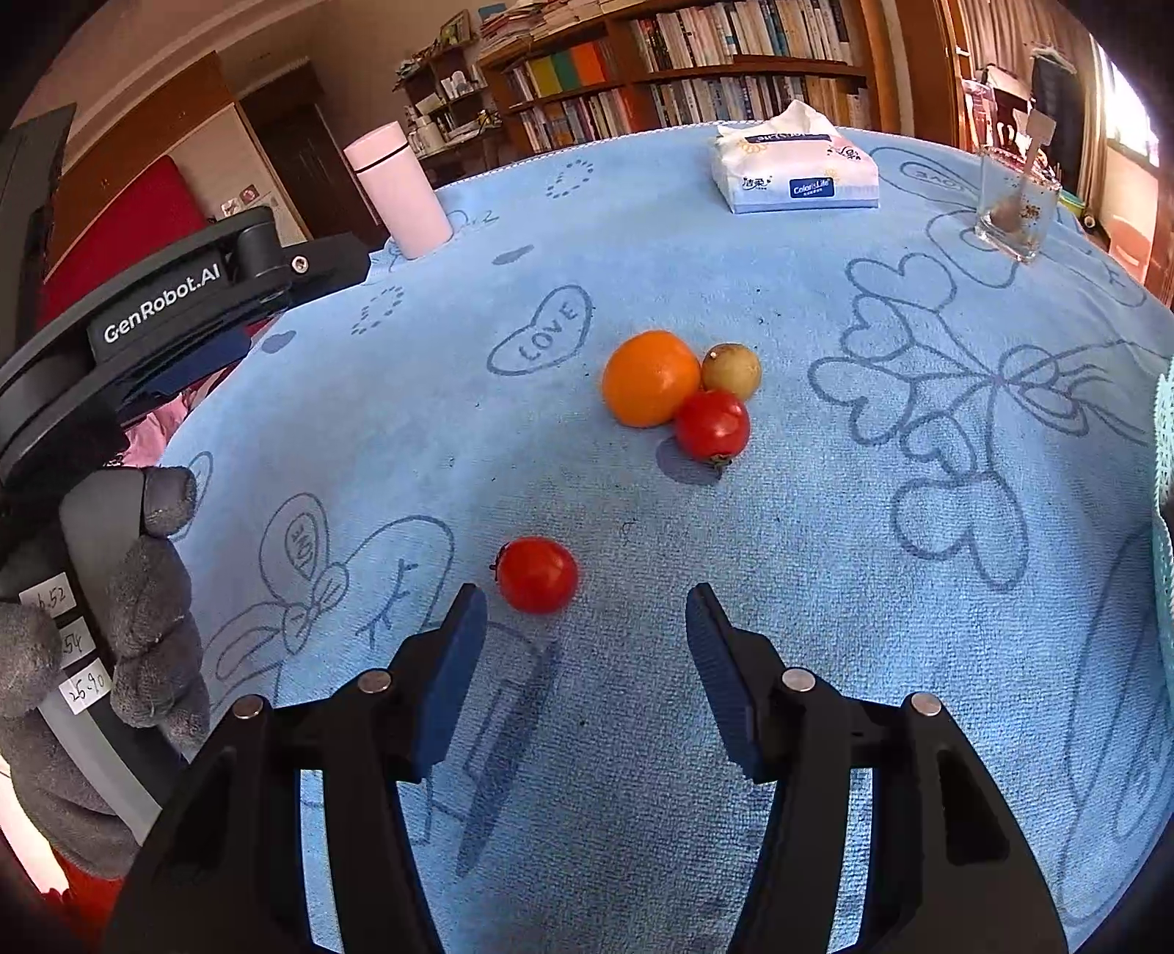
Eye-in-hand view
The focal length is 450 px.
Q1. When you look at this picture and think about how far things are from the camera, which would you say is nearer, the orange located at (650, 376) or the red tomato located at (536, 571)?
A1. red tomato

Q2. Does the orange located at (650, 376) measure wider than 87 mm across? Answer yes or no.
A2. No

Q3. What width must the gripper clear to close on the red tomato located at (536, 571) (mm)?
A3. 27

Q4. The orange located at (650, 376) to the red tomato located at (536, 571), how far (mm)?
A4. 84

